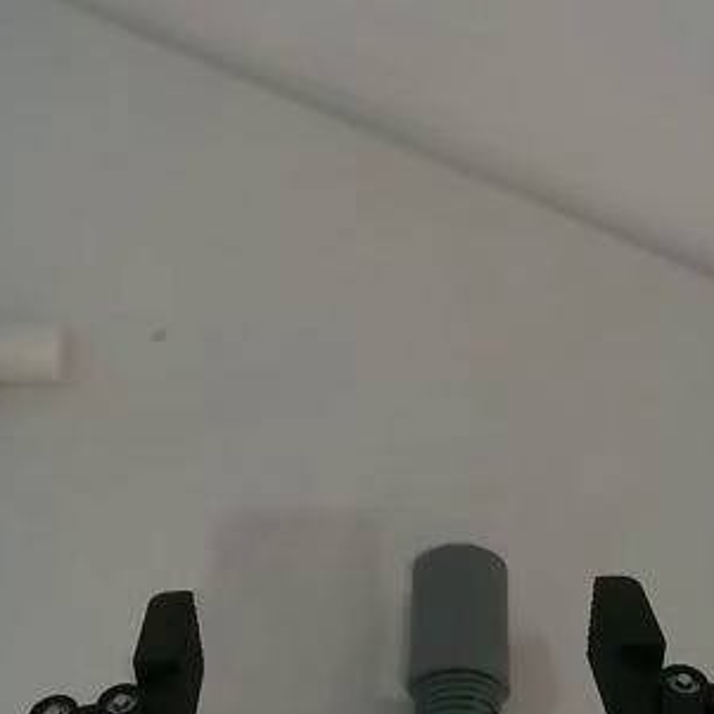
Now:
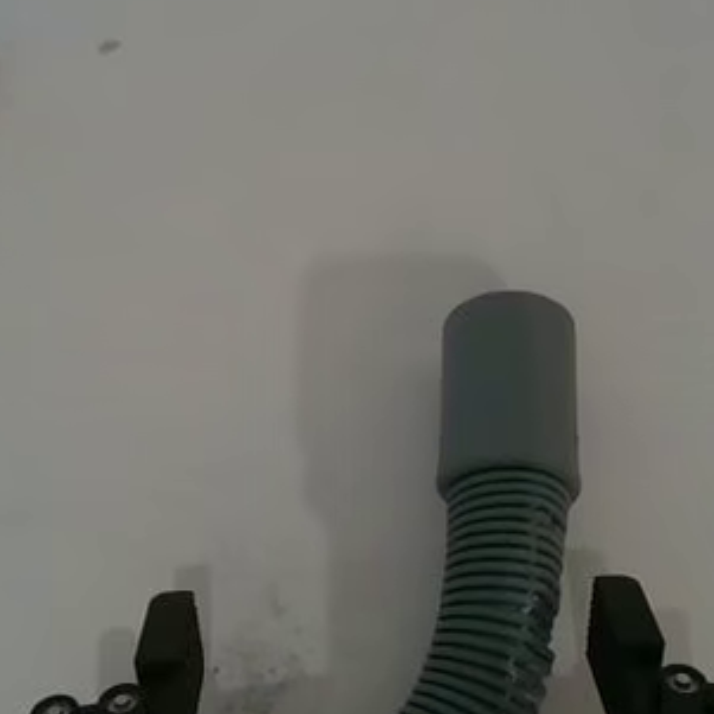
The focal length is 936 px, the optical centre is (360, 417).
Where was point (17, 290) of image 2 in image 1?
[90, 516]
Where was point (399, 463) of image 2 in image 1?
[378, 665]
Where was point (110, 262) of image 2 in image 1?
[162, 499]
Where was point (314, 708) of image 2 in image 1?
out of view
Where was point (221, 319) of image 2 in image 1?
[246, 548]
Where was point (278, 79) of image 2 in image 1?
[292, 369]
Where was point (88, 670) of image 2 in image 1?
out of view
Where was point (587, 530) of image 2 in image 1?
out of view
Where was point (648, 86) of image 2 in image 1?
[562, 394]
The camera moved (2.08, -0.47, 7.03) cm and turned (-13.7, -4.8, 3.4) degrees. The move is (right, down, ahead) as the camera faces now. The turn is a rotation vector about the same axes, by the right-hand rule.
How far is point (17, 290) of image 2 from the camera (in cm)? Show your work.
Match in image 1: (90, 516)
Lens distortion: small
With the camera's turn undone = (90, 516) rotated by (13.7, 4.8, -3.4) degrees = (173, 305)
Disparity in x = 173 - 17 = 156 px
Pixels from centre = 173 - 360 = -187 px
Depth = (focal length * move right - pixels from centre * move ahead) / disparity = (936 * 2.08 - (-187) * 7.03) / 156 = (1946.88 - (-1314.61)) / 156 = 3261.49 / 156 = 20.9 cm
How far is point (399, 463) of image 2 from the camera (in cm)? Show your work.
Match in image 1: (378, 665)
Lens distortion: small
With the camera's turn undone = (378, 665) rotated by (13.7, 4.8, -3.4) degrees = (463, 433)
Disparity in x = 463 - 399 = 64 px
Pixels from centre = 463 - 360 = 103 px
Depth = (focal length * move right - pixels from centre * move ahead) / disparity = (936 * 2.08 - 103 * 7.03) / 64 = (1946.88 - 724.09) / 64 = 1222.79 / 64 = 19.1 cm
